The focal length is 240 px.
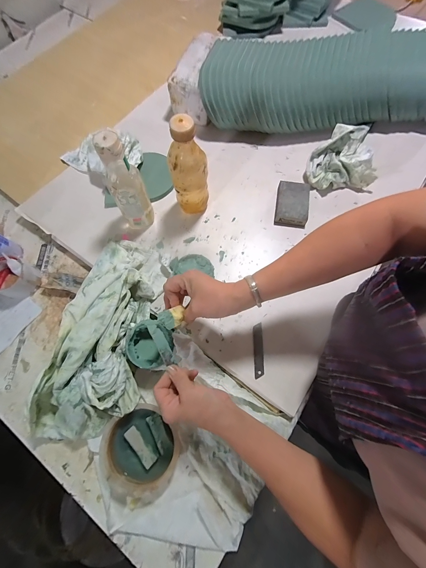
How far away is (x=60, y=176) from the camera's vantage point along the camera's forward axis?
0.594 m

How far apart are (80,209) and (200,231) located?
0.290 metres

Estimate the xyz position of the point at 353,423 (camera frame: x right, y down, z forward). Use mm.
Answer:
(142, 142, 241)

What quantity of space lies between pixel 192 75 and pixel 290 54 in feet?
0.755

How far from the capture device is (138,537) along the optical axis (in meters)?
0.373

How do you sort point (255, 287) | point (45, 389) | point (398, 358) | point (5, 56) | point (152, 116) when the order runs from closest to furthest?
point (398, 358) → point (255, 287) → point (45, 389) → point (152, 116) → point (5, 56)

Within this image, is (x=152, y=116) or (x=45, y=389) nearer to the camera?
(x=45, y=389)

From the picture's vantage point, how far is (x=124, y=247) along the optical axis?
51.8cm

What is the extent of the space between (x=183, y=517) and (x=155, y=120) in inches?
35.01

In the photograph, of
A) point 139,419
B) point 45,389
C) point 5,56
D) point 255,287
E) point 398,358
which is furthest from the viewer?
point 5,56

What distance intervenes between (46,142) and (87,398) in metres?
0.697

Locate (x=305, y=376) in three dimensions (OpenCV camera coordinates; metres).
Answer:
(0.167, 0.168, 0.430)

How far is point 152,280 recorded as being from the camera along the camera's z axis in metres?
0.493

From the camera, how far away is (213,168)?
0.589 meters

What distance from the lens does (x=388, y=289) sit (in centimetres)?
21.1

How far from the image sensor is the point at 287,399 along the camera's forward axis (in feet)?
1.367

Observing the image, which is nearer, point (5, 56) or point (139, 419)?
point (139, 419)

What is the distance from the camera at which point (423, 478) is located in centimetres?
18.2

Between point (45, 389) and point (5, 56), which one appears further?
point (5, 56)

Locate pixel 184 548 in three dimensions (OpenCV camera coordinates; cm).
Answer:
(-4.4, 41.5, 37.3)

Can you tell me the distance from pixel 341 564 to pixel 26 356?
0.586m

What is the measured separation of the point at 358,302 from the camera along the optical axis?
1.014ft

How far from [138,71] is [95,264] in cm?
69.8
